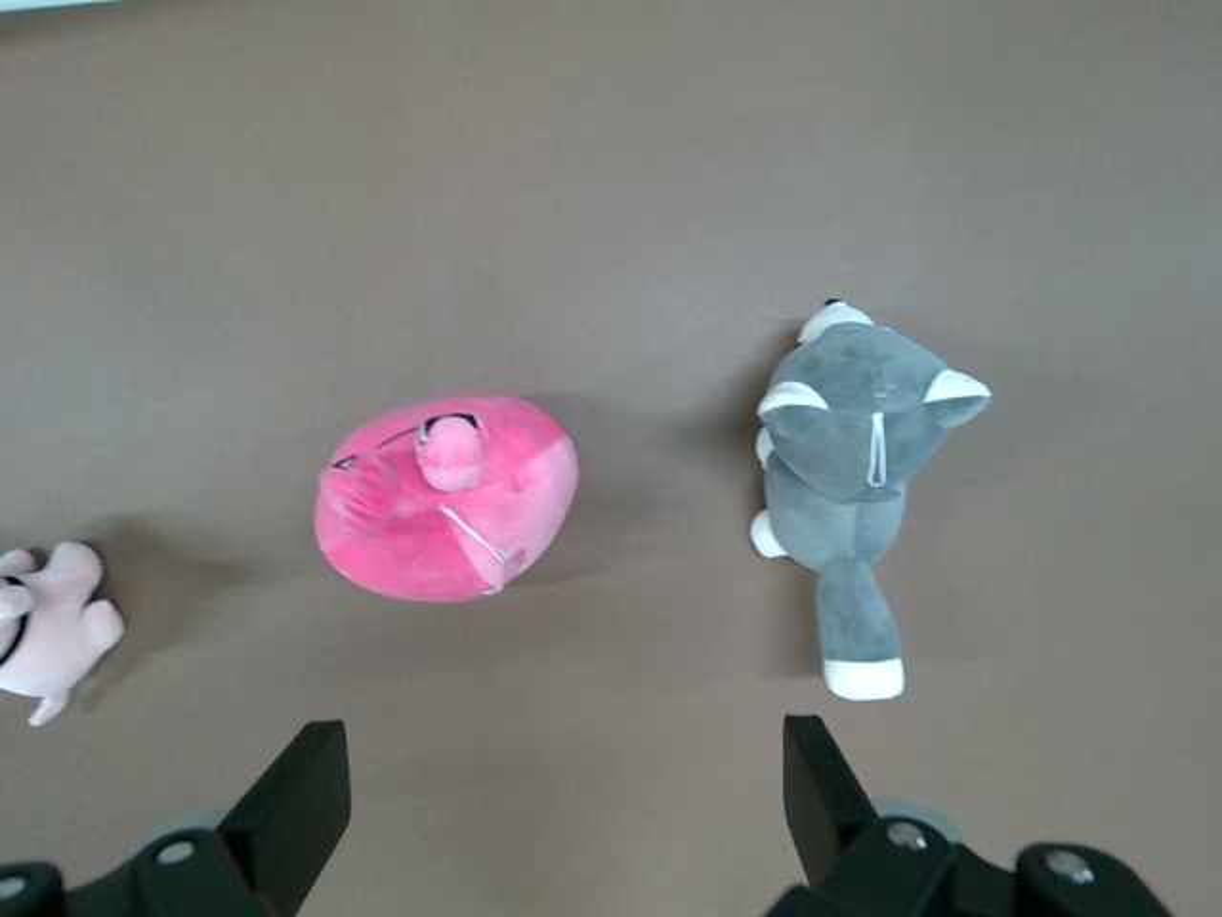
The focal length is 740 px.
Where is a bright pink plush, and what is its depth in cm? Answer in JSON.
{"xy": [451, 501], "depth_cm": 46.0}
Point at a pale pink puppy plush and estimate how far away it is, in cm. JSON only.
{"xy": [48, 629], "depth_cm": 56.9}
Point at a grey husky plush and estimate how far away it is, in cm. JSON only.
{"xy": [860, 478], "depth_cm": 46.9}
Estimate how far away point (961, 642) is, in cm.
61.2
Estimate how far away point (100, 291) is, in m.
0.610
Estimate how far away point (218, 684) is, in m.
0.636
